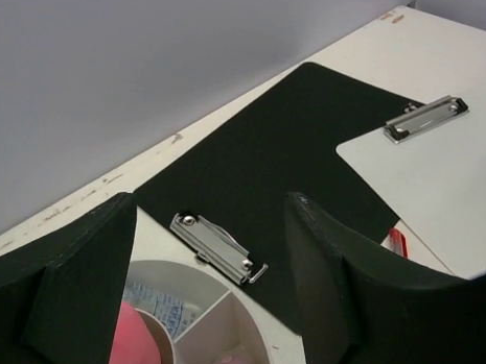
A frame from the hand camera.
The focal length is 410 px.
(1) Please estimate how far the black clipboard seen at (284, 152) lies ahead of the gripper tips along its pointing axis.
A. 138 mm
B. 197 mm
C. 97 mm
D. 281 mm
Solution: B
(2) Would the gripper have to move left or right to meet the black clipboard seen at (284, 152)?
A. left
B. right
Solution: B
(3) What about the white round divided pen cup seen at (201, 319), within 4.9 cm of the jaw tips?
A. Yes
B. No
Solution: B
